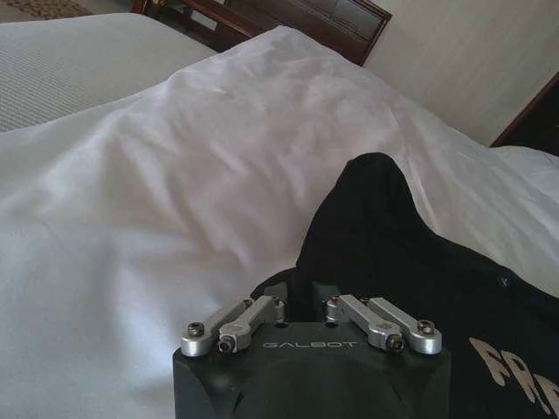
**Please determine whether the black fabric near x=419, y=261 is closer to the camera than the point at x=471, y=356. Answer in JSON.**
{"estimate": false}

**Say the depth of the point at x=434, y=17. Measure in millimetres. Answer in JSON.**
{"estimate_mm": 2853}

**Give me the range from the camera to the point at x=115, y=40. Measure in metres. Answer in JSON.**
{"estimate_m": 0.917}

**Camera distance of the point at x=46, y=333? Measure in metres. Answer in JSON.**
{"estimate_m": 0.151}

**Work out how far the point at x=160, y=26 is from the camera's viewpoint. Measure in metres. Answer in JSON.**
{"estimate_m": 1.196}

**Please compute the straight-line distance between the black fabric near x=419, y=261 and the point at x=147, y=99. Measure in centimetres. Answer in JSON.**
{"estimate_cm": 36.9}

